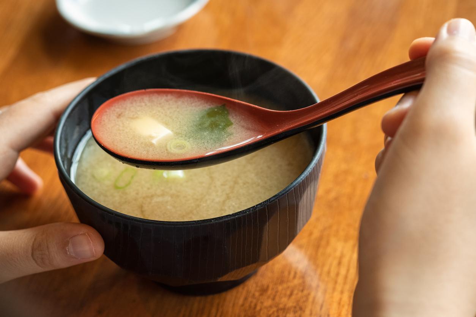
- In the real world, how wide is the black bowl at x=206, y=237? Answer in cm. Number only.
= 10.7
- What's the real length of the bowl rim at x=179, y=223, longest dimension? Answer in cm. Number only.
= 11.2
